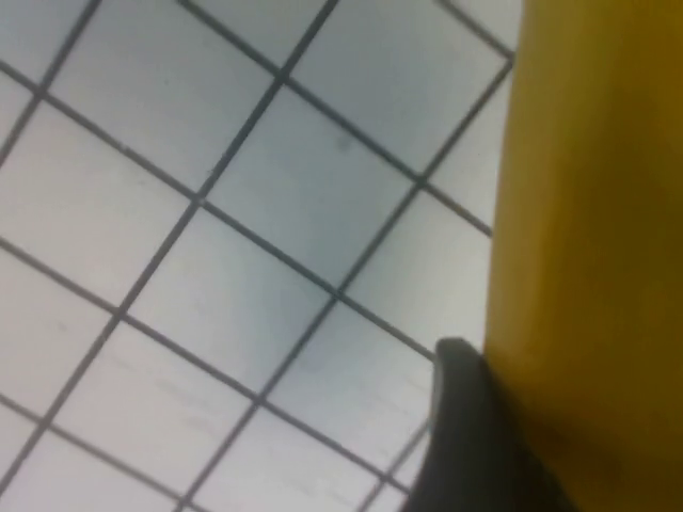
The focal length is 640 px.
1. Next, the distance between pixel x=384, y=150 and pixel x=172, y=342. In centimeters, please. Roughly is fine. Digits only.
8
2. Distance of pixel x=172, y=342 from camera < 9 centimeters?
No
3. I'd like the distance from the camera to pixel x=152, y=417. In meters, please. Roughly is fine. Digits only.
0.19
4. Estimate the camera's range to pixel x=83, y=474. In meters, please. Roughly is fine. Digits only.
0.19
